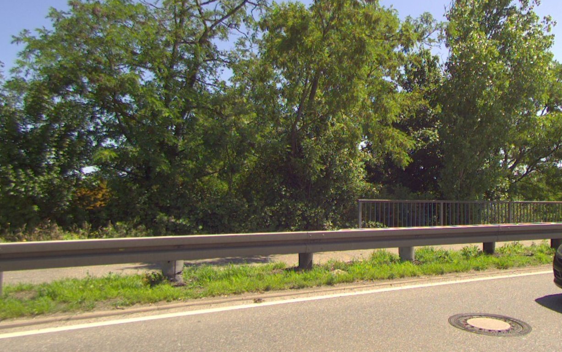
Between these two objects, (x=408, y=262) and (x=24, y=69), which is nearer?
(x=408, y=262)

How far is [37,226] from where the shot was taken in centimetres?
935

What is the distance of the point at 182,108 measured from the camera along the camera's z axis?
11.0 metres

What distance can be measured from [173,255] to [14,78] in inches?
261

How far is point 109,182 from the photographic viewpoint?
998cm

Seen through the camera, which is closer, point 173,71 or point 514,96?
point 173,71

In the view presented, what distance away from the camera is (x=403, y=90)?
673 inches

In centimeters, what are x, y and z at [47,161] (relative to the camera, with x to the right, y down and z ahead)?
(-456, -26, 940)

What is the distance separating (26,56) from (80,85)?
1.06m

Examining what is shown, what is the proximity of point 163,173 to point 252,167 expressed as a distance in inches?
94.9

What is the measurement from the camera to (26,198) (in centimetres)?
906

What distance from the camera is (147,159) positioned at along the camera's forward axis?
9.86m

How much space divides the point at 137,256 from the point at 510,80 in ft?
36.5

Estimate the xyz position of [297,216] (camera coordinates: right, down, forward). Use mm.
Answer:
(433, 985, 11312)

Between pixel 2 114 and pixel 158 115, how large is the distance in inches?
109

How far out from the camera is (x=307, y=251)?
270 inches

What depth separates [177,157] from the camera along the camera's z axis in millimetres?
10894

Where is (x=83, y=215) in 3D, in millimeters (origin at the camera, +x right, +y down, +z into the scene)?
(-4063, 777, 9815)

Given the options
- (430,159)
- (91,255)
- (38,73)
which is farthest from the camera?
(430,159)

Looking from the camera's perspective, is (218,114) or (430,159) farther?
(430,159)

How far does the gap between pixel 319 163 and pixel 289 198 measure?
117 centimetres

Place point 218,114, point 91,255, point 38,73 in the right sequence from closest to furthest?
point 91,255
point 38,73
point 218,114

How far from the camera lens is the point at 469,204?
40.3ft
